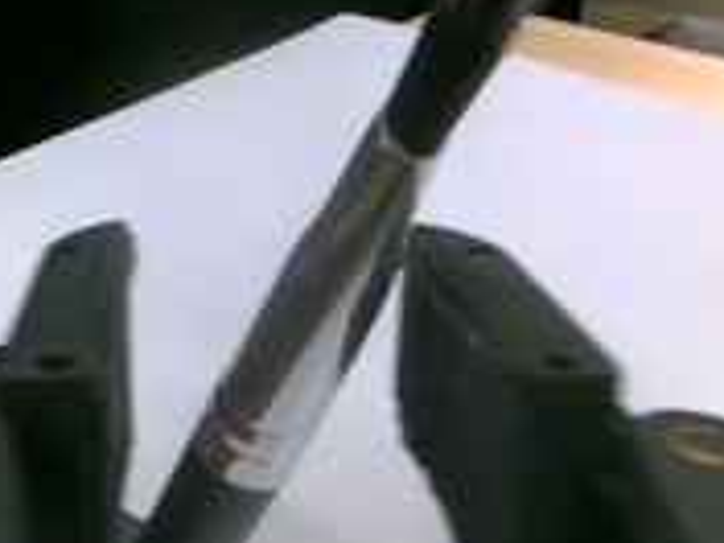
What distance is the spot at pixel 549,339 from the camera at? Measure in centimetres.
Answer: 8.1
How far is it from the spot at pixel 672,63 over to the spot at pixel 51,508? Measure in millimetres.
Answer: 512
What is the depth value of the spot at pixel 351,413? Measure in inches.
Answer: 11.4
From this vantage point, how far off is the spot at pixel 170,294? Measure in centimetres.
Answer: 34.9
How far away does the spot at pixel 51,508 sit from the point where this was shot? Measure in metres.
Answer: 0.076
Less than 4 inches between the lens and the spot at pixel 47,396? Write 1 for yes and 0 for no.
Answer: 1
